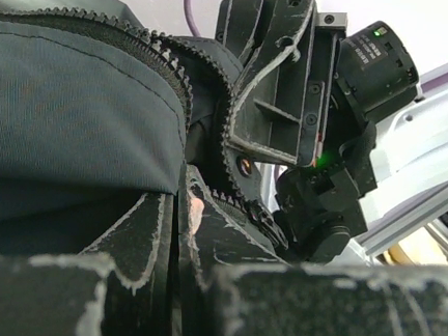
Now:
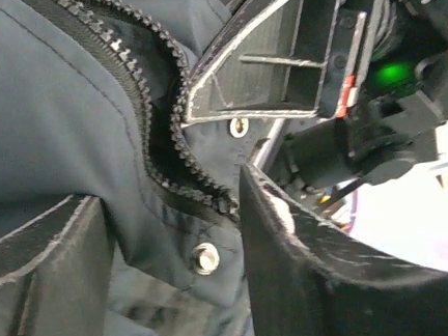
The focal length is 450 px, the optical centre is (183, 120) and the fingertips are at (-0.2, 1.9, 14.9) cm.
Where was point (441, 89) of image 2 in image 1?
[360, 166]
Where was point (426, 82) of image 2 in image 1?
[349, 161]
